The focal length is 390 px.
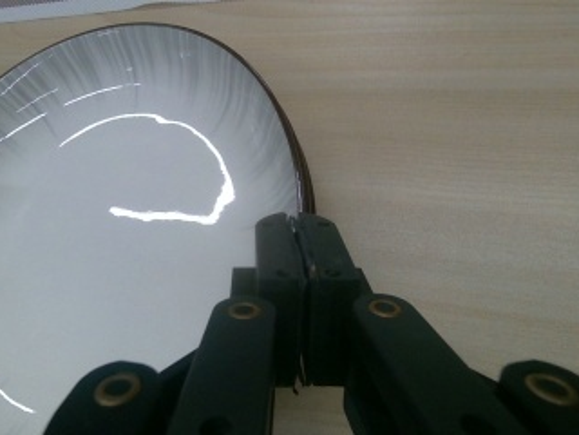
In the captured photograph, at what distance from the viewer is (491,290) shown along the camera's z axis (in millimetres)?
148

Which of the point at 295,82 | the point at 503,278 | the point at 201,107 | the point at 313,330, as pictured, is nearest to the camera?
the point at 313,330

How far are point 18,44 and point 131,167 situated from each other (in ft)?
0.556

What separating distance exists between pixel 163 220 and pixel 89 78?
77 mm

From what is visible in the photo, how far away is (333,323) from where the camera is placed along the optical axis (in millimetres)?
77

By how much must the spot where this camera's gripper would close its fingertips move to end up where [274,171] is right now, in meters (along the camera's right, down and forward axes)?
(-0.005, -0.024, 0.033)

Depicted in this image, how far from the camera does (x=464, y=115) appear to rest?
0.171m

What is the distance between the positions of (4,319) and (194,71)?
143mm

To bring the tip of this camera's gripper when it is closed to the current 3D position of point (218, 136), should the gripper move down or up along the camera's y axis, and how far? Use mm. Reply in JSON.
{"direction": "up", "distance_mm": 41}

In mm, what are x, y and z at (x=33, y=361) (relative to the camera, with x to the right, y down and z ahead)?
(-113, 64, 164)

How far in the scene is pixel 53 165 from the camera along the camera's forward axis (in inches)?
7.38

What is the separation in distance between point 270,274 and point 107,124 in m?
0.149

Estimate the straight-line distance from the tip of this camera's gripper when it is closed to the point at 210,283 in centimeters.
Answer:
5.8

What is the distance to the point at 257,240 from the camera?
0.092 meters

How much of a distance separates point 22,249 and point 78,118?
7.0 centimetres

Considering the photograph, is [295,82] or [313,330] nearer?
[313,330]

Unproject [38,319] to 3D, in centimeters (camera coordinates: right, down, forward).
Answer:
(-11.5, 4.7, 17.1)

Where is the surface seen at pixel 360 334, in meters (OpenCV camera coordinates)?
(0.012, 0.020, 0.068)

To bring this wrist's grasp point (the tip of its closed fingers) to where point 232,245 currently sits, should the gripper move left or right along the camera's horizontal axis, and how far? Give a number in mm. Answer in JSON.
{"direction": "left", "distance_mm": 22}

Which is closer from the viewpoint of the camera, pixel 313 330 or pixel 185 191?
pixel 313 330

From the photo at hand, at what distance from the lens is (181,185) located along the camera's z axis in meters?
0.172

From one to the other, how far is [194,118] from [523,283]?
14.5 centimetres

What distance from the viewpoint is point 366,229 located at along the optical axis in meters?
0.165

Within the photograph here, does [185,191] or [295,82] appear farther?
[295,82]

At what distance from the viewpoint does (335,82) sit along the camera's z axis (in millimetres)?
190

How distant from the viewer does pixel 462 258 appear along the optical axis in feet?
0.504

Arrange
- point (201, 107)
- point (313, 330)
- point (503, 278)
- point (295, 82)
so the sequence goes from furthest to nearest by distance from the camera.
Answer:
1. point (295, 82)
2. point (201, 107)
3. point (503, 278)
4. point (313, 330)
